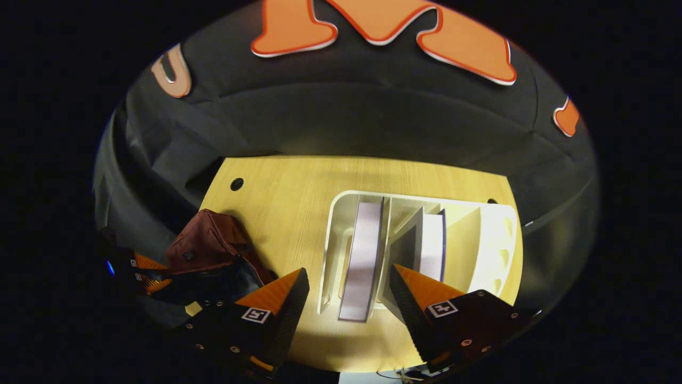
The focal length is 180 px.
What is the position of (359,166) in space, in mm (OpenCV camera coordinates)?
(53, -102, 495)

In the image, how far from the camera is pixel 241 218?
16.85 inches

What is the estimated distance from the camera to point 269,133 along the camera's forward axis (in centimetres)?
35.1

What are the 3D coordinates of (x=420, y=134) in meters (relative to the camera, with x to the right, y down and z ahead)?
(0.156, -0.140, 0.294)

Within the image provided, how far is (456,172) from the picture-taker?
0.468 m

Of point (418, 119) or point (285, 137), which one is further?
point (285, 137)

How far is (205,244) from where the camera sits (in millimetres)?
304

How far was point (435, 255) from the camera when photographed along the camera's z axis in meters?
0.146

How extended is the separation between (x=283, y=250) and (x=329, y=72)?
0.419 metres

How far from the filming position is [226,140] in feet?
1.279

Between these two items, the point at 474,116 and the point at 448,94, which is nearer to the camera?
the point at 448,94

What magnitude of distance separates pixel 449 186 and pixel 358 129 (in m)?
0.341

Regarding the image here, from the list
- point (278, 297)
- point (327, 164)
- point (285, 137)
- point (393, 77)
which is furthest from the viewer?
point (327, 164)

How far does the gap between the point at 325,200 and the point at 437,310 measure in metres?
0.397

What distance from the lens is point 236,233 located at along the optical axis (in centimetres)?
34.5

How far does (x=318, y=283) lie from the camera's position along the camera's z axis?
0.341 m

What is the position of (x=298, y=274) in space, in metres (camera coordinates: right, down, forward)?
(-0.038, 0.076, 0.132)

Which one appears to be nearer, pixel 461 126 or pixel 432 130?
pixel 461 126

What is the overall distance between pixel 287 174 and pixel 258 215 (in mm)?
163

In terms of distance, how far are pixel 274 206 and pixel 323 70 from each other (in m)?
0.386

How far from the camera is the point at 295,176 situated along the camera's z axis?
1.592 feet

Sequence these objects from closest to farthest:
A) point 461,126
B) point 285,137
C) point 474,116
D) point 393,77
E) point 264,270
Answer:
point 393,77
point 474,116
point 461,126
point 264,270
point 285,137

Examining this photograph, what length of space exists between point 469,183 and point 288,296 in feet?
1.917
